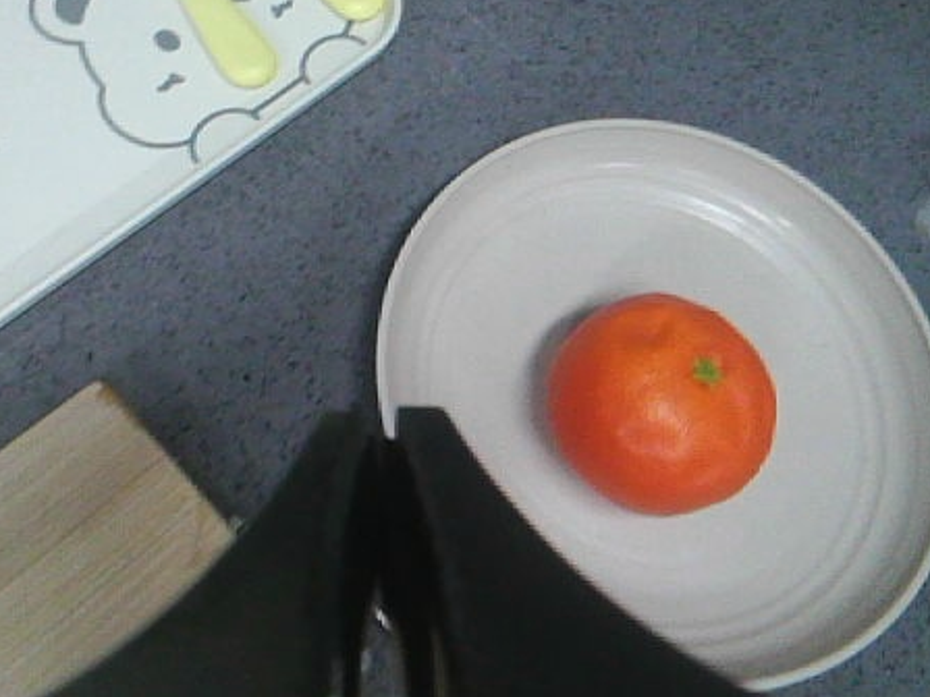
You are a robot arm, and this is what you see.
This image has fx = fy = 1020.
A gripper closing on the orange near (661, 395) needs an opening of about 2.7 inches.
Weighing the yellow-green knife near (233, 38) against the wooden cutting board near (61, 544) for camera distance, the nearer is the wooden cutting board.
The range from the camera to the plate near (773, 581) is 13.6 inches.
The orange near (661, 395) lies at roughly 12.1 inches from the camera.
